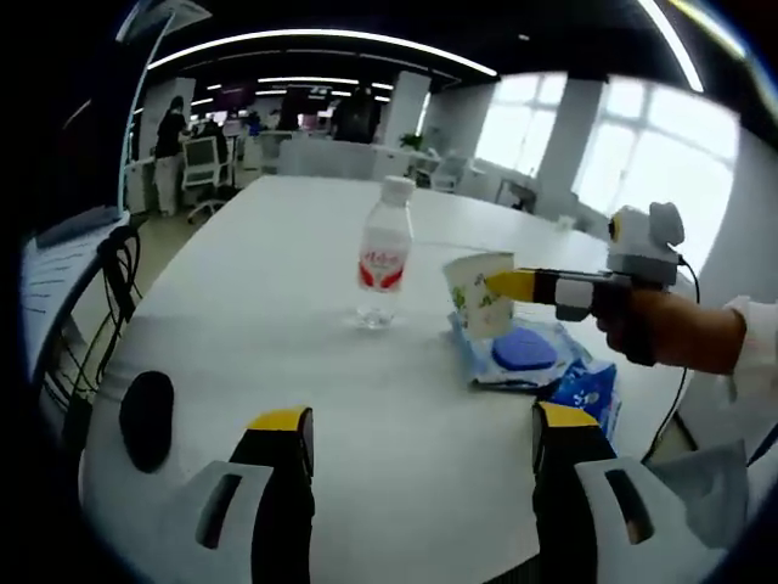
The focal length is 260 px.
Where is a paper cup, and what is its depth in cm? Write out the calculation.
Position in the image: (484, 313)
Edge pixels: (478, 254), (478, 337)
Span in the image = 337 − 254 = 83 px
Physical span ≈ 8.1 cm
Depth = focal length × physical span ÷ span in the image = 260 × 8.1 ÷ 83 = 25.4 cm
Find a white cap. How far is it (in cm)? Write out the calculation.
Position in the image: (398, 187)
Edge pixels: (381, 189), (412, 192)
Span in the image = √((412 − 381)² + (192 − 189)²) = 31 px
Physical span ≈ 2.9 cm
Depth = focal length × physical span ÷ span in the image = 260 × 2.9 ÷ 31 = 24.3 cm
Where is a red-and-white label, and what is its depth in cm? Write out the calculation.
Position in the image: (382, 267)
Edge pixels: (359, 268), (403, 272)
Span in the image = √((403 − 359)² + (272 − 268)²) = 44 px
Physical span ≈ 4.6 cm
Depth = focal length × physical span ÷ span in the image = 260 × 4.6 ÷ 44 = 27.2 cm
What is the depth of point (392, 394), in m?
0.247
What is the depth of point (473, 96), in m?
3.792
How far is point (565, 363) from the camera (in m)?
0.325
